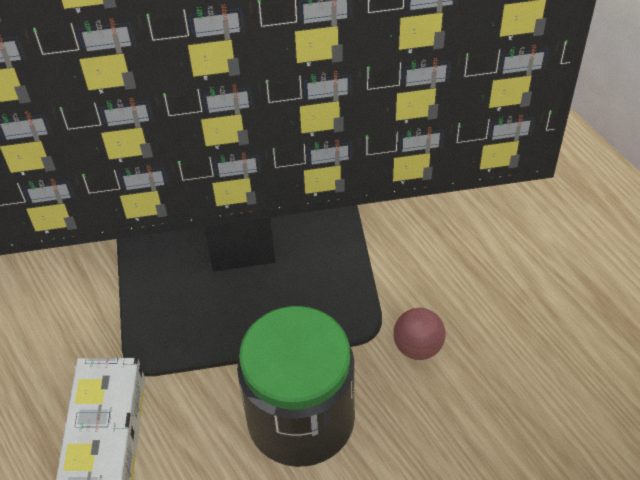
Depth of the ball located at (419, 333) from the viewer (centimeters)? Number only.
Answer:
81.5
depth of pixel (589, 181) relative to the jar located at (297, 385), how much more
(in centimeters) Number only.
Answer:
24.0
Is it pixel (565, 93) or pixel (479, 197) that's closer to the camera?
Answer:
pixel (565, 93)
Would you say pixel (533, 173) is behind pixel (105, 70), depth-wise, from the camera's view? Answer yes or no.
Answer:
yes
